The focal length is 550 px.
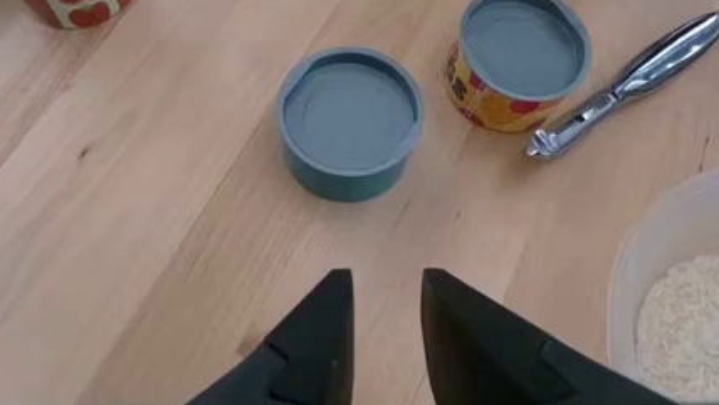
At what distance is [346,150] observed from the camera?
0.784 feet

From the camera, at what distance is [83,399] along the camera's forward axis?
0.219m

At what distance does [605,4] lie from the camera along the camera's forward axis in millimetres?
315

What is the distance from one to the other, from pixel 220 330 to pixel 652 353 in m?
0.187

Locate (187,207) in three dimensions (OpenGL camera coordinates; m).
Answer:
(-0.080, -0.002, -0.251)

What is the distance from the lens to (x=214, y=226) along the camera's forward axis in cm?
24.9

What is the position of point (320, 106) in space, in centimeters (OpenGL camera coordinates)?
(-1.8, 4.3, -24.5)

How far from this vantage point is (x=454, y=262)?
254 millimetres

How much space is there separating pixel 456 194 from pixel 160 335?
0.150 meters

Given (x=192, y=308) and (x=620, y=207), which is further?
(x=620, y=207)

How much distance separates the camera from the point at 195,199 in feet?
0.828

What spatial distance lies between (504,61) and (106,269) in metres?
0.206

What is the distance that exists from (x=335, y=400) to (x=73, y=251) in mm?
211

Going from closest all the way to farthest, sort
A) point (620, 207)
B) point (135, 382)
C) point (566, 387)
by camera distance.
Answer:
point (566, 387) < point (135, 382) < point (620, 207)

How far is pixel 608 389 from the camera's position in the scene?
0.204 feet

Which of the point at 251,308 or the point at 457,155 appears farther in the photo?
the point at 457,155

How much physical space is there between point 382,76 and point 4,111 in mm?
185

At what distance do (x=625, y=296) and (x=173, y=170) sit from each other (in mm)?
204

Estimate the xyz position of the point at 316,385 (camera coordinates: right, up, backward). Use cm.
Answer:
(-0.5, -2.1, -6.1)

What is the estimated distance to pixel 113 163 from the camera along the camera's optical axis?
0.254 meters

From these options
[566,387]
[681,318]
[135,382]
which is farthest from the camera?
[681,318]

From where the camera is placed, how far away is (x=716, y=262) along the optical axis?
0.254 m

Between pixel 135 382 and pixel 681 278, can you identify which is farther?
pixel 681 278
